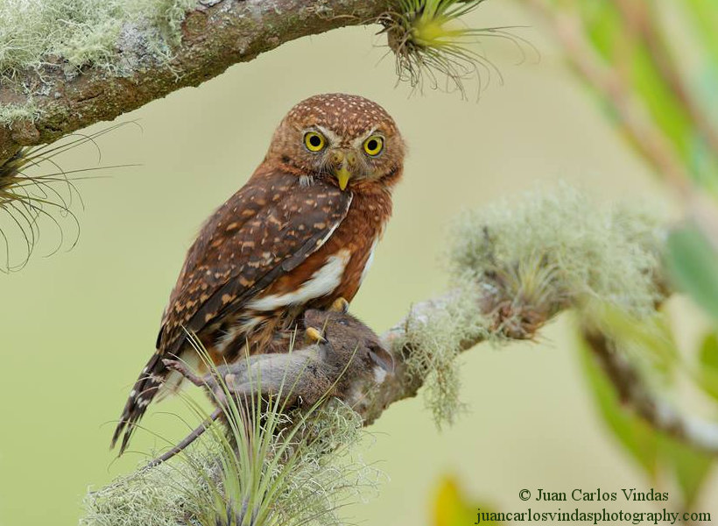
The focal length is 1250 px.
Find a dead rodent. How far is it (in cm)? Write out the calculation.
Location: (298, 368)
Endpoints: (151, 463), (380, 340)
Size in pixels = sqrt((380 - 151)^2 + (463 - 340)^2) = 260 px
True size ≈ 8.7 cm
Depth = focal length * true size / size in pixels = 1250 * 8.7 / 260 = 41.8 cm
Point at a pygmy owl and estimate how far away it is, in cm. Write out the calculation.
Location: (280, 241)
Endpoints: (112, 444), (385, 112)
Size in pixels = sqrt((385 - 112)^2 + (444 - 112)^2) = 430 px
True size ≈ 15.8 cm
Depth = focal length * true size / size in pixels = 1250 * 15.8 / 430 = 45.9 cm
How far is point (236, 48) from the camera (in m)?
0.363
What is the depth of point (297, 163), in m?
0.474
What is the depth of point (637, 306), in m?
0.518
